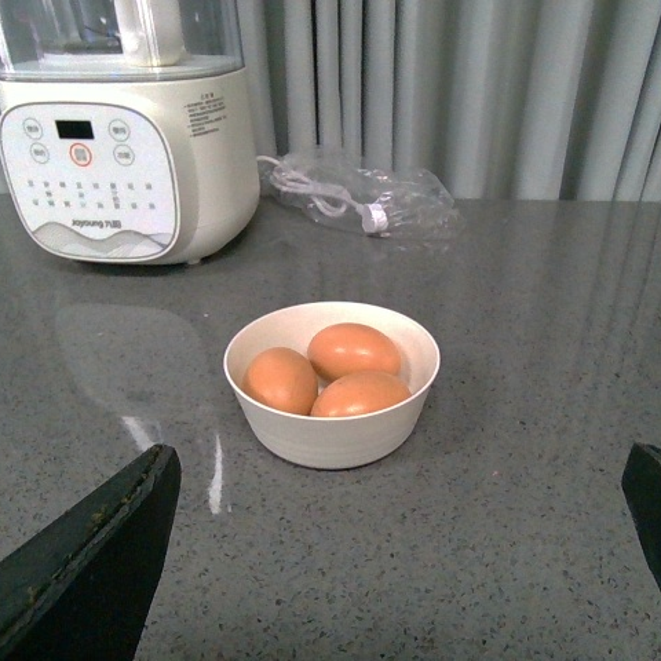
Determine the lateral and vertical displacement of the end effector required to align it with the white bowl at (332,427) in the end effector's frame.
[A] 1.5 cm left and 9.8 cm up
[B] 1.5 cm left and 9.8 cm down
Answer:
B
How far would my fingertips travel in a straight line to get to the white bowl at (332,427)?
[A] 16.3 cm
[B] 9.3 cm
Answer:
A
